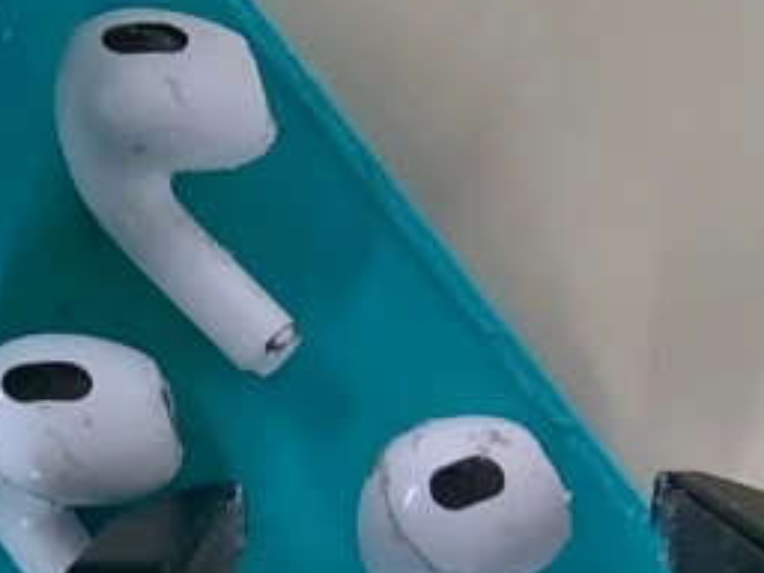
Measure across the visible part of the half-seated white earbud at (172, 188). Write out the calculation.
Physical size ≈ 2.7 cm
Endpoints: (153, 10), (187, 316)
Size in the image = √((187 − 153)² + (316 − 10)²) = 308 px
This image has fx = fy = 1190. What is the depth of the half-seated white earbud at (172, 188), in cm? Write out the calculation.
Distance = focal length × physical size / size in the image = 1190 × 2.7 / 308 = 10.4 cm
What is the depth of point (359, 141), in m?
0.12
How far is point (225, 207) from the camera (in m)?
0.12
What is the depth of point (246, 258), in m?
0.12
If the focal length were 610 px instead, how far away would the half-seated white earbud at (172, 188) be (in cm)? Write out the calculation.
Distance = focal length × physical size / size in the image = 610 × 2.7 / 308 = 5.3 cm
